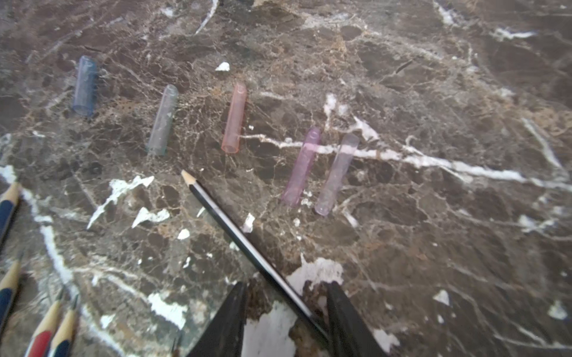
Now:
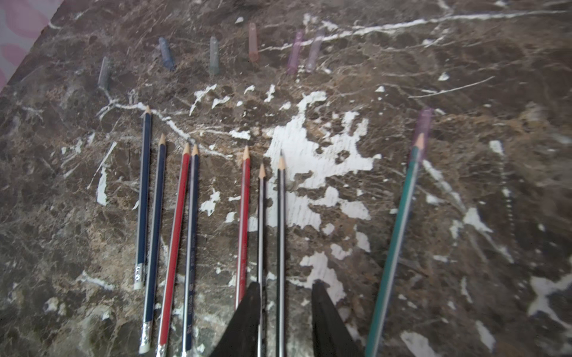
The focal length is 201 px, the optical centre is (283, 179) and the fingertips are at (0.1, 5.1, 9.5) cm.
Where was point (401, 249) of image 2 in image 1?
out of view
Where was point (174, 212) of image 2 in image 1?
out of view
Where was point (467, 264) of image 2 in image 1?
out of view
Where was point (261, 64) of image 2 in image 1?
[241, 164]
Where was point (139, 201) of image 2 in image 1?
out of view
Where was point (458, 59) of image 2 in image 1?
out of view
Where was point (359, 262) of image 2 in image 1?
out of view
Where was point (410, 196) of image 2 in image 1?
out of view
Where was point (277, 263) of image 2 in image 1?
out of view
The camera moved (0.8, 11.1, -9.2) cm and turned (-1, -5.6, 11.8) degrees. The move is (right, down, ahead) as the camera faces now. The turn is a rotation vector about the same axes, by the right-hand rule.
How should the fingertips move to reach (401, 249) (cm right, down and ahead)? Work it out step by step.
Match in image 1: out of view, so can't triangulate
Estimated depth: about 14.4 cm
Right of the camera: about 8.5 cm
Down from the camera: about 4.7 cm
From the fingertips = (right, down, depth) - fingertips = (8.5, 4.7, 14.4) - (0.1, 5.1, 9.5) = (8.4, -0.4, 4.9) cm
Between the fingers? no
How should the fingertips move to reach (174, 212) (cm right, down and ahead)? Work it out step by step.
Match in image 1: out of view, so can't triangulate
Estimated depth: about 18.9 cm
Right of the camera: about -10.3 cm
Down from the camera: about 2.9 cm
From the fingertips = (right, down, depth) - fingertips = (-10.3, 2.9, 18.9) - (0.1, 5.1, 9.5) = (-10.4, -2.2, 9.4) cm
Between the fingers? no
